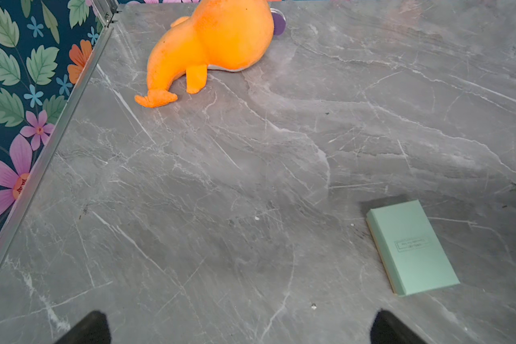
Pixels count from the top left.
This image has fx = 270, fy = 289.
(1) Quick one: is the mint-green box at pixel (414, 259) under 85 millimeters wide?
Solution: yes
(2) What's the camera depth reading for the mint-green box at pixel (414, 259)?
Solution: 261 millimeters
